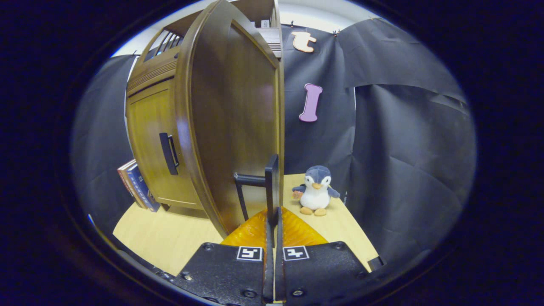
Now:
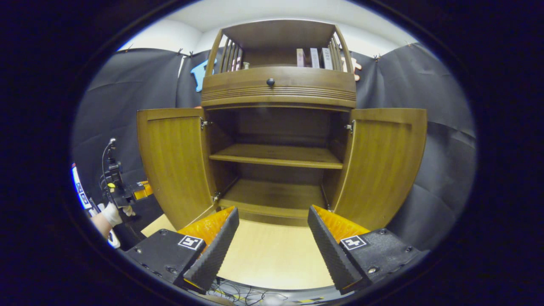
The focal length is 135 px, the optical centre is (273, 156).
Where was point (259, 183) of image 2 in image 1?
hidden
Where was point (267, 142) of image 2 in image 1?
hidden
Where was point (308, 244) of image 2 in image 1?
hidden
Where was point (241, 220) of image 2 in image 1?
[171, 214]
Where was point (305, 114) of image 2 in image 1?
hidden
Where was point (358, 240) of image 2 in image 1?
on the gripper
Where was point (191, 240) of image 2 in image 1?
on the gripper
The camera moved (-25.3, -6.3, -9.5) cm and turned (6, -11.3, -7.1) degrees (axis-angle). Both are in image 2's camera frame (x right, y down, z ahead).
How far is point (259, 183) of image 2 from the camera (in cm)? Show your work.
In image 1: hidden, so can't triangulate
Depth by eye ≈ 87.2 cm
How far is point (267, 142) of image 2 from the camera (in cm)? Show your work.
In image 1: hidden, so can't triangulate
Depth by eye ≈ 82.9 cm
